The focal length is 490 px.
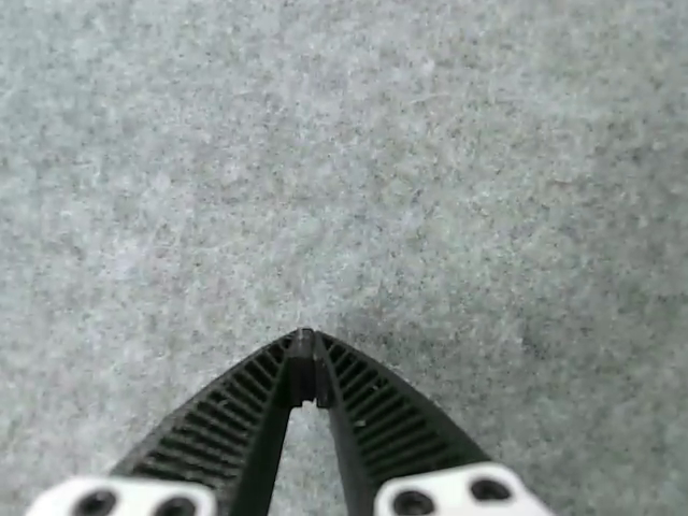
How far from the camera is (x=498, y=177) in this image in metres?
0.132

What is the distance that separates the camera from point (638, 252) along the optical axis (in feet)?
0.410

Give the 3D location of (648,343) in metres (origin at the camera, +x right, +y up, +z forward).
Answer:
(0.078, -0.023, 0.122)

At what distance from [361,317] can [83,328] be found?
0.083 meters

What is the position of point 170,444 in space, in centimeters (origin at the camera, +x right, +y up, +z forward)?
(-2.8, -3.4, 8.6)

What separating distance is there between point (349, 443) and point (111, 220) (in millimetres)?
102

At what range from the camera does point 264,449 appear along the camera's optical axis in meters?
0.092

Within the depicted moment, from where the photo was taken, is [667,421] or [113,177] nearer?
[667,421]

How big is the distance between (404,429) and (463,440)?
1.0cm

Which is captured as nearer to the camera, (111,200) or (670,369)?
(670,369)

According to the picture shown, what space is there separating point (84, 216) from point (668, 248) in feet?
0.531

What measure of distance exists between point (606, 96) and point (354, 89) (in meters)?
0.067

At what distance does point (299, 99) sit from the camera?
0.468ft

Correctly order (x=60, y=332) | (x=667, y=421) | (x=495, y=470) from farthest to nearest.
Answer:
(x=60, y=332) → (x=667, y=421) → (x=495, y=470)

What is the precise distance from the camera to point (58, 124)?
6.07 inches

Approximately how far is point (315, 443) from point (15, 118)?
0.448ft

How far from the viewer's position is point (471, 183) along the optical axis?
133mm

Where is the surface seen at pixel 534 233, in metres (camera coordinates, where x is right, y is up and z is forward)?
(0.053, 0.005, 0.129)

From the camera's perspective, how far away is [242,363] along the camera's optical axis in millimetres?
108

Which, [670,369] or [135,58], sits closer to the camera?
[670,369]

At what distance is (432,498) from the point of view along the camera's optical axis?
7.0 cm

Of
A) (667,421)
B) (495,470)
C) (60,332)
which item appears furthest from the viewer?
(60,332)

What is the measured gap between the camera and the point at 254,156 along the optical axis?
14.3 centimetres
